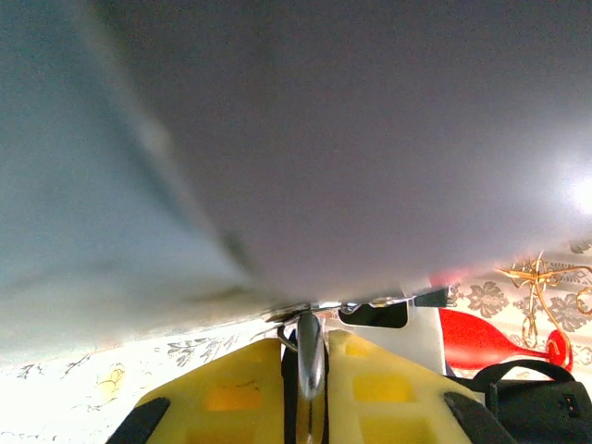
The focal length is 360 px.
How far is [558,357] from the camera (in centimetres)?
47.7

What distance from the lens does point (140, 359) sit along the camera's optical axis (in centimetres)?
17.1

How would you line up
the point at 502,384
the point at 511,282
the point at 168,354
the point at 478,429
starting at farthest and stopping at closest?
the point at 511,282 → the point at 502,384 → the point at 168,354 → the point at 478,429

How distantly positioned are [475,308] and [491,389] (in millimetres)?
544

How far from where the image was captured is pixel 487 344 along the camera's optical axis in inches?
19.46

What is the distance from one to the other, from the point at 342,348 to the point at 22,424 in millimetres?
113

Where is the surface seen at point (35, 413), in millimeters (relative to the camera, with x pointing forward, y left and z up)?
(121, 89, -65)

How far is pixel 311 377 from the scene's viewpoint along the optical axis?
6.8 centimetres

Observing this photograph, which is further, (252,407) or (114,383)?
(114,383)

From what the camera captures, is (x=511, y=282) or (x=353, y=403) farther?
(x=511, y=282)

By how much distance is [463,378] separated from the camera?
0.614 ft

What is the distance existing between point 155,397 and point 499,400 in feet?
0.74

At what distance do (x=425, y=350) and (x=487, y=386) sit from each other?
34 millimetres

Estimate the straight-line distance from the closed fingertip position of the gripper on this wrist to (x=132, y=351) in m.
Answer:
0.11

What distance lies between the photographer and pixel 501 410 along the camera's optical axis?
0.697ft

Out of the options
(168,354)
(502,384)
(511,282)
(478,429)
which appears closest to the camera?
(478,429)

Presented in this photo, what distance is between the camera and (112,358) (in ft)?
0.50

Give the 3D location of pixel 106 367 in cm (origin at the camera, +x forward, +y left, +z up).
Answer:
(15.0, 8.1, -6.1)

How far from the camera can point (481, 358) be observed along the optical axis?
494 millimetres

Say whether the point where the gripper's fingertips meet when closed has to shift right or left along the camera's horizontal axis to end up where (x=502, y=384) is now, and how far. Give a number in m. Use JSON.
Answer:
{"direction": "right", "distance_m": 0.127}

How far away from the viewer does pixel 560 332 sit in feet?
1.58

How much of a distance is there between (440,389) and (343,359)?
2.0 centimetres

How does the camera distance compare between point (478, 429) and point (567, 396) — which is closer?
point (478, 429)

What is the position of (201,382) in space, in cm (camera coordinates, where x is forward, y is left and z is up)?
(6.9, 1.9, -3.1)

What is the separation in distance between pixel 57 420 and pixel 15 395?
0.02 meters

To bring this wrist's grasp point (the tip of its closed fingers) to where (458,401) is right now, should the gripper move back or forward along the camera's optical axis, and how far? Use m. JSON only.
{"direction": "back", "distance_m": 0.034}

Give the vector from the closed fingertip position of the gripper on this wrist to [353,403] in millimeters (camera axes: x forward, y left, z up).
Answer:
(-32, -8, 3)
